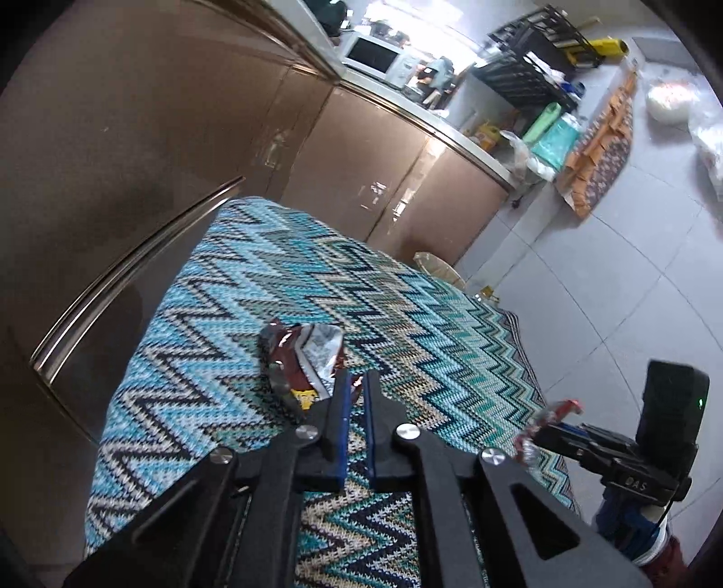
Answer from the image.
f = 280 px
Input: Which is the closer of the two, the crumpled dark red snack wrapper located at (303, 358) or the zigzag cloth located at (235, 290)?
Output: the crumpled dark red snack wrapper
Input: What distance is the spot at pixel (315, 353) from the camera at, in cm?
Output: 22 centimeters
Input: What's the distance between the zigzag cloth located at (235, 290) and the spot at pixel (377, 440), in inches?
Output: 9 inches
